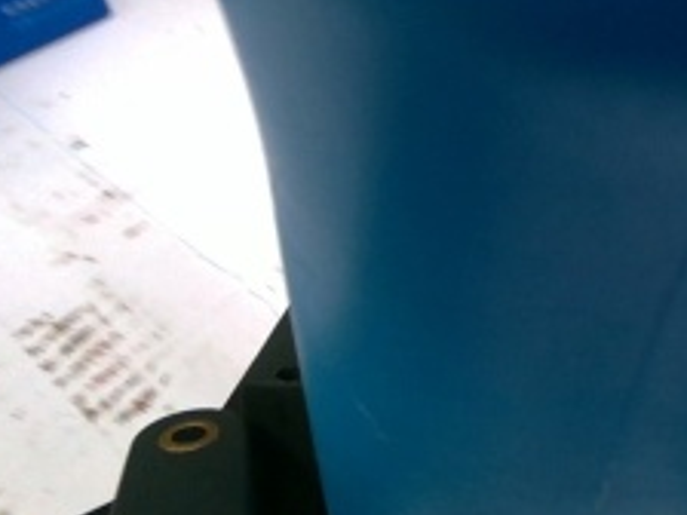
Prompt: From where the camera is, is the spot at column 164, row 344 the more distant one compared to the blue bottle at column 608, row 219?
[A] Yes
[B] No
Response: A

Prompt: From where the camera is, is the spot at column 29, row 354 the more distant one compared to the spot at column 381, row 436?
[A] No
[B] Yes
Response: B

Prompt: From where the camera is, is the spot at column 394, row 427 the more distant one compared to the spot at column 1, row 213?
[A] Yes
[B] No
Response: B

Prompt: From where the camera is, is the spot at column 41, row 164 the more distant one compared to the spot at column 75, row 62?
[A] No
[B] Yes
Response: A

